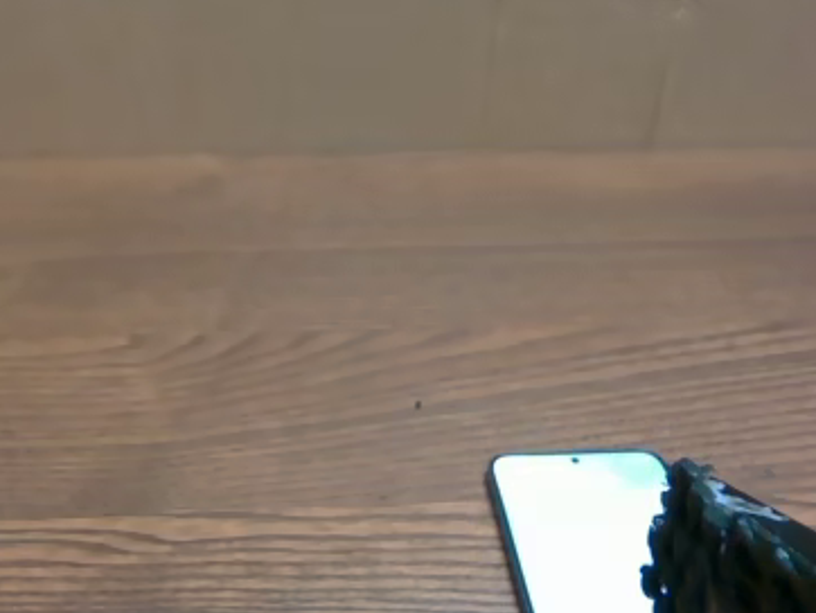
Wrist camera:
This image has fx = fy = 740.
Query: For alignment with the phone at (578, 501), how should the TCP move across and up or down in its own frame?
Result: Right 10.3 centimetres; down 14.9 centimetres.
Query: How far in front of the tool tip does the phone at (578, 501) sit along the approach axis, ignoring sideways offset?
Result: Approximately 14.8 centimetres.
